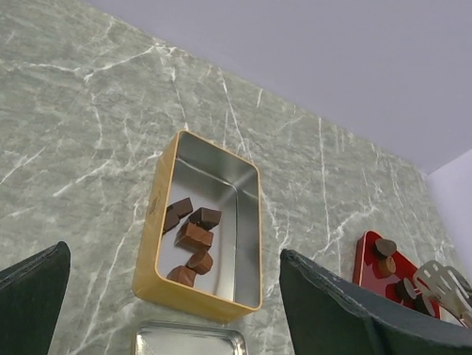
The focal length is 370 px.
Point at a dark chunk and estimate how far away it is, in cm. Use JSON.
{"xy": [204, 217], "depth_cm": 40.1}
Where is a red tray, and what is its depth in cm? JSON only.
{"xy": [368, 277], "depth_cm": 54.6}
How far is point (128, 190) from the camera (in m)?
0.402
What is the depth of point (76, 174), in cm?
37.9
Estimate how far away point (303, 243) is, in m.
0.510
